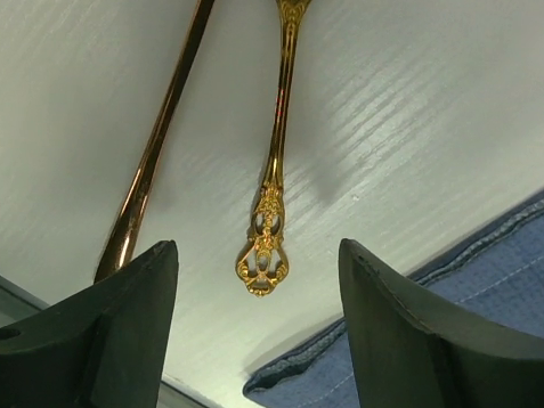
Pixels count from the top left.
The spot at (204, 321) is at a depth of 189 mm.
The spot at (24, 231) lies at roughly 162 mm from the camera.
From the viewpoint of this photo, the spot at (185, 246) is 168 mm away.
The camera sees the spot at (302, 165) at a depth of 152 mm.
